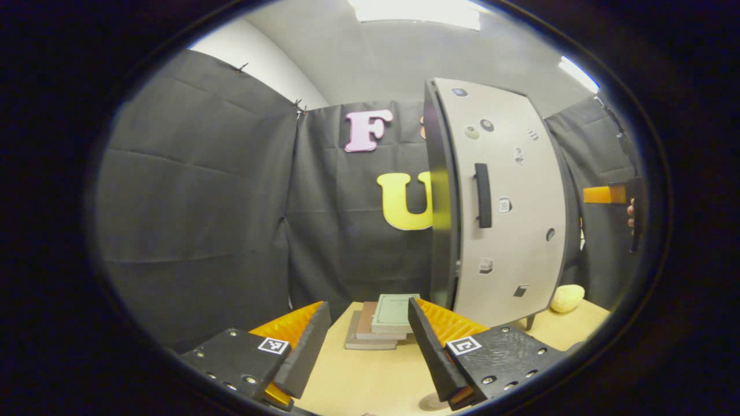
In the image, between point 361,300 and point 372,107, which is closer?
point 361,300

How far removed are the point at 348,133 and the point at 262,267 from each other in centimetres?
99.6

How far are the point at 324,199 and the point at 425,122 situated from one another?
0.668m

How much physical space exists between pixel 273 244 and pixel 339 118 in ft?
3.192

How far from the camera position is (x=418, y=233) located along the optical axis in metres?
0.870

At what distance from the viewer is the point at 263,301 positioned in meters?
0.707

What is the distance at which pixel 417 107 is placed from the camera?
1.020 metres

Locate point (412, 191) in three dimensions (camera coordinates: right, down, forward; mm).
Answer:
(217, -110, 905)

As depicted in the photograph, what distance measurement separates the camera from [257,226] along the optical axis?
78.7 cm

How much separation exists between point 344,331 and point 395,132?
1193 millimetres

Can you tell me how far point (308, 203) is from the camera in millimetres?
980

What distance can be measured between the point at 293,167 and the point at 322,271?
71.3 centimetres

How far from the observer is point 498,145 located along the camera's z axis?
0.372 metres

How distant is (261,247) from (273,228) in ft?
0.461

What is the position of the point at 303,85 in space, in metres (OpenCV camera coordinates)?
(-0.843, -1.813, 1.730)

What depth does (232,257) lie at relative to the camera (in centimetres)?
61.1

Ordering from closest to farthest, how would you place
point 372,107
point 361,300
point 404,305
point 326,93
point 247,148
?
1. point 404,305
2. point 247,148
3. point 361,300
4. point 372,107
5. point 326,93

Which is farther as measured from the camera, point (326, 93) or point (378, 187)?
point (326, 93)

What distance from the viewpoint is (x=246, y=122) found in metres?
0.700

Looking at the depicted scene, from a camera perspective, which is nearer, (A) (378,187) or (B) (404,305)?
(B) (404,305)

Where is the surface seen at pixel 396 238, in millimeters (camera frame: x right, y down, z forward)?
(133, 156, 888)

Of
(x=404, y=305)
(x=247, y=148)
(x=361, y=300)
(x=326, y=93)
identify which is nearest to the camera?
(x=404, y=305)

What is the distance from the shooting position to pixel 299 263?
938 mm
